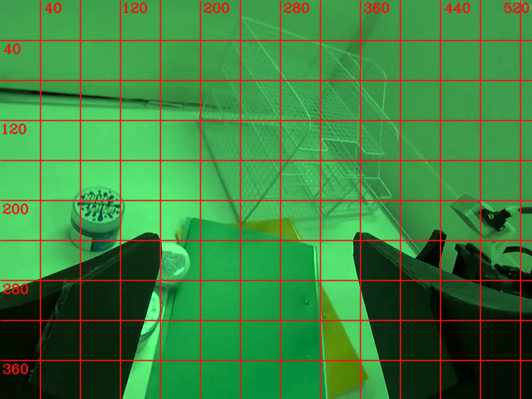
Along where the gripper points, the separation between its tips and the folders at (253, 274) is 6.5 inches.
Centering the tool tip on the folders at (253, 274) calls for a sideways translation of 0.7 inches left.
